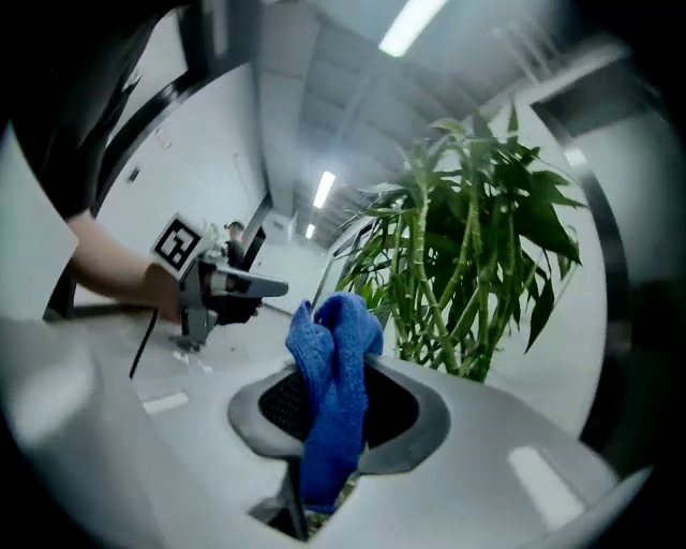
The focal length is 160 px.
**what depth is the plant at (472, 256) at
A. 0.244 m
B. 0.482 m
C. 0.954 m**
A

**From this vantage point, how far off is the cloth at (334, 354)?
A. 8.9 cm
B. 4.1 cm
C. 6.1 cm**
A

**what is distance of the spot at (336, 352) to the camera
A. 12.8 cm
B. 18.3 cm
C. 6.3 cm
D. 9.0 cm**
D

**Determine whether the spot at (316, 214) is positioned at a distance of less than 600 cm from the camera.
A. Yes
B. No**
A

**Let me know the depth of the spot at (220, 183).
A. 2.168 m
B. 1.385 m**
A

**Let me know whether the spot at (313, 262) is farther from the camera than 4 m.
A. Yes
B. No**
A

